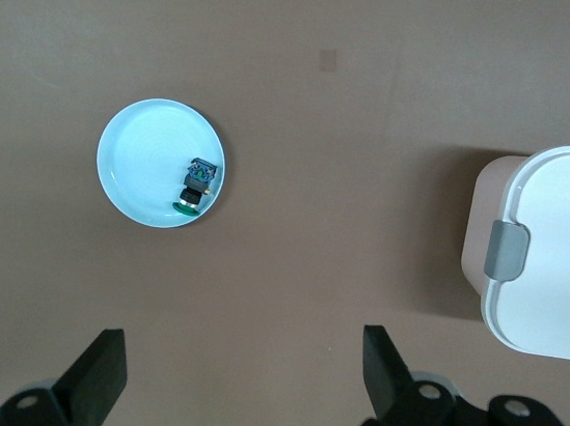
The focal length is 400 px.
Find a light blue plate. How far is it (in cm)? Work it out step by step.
Location: (150, 143)
Edges: (114, 116), (206, 209)
Size in the image = √((206 - 114)² + (209 - 116)²) = 131 px
Physical size ≈ 18.6 cm
Depth = focal length · physical size / size in the image = 400 · 18.6 / 131 = 56.8 cm
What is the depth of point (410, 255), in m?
0.59
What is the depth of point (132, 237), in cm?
61.3
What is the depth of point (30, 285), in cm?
63.8
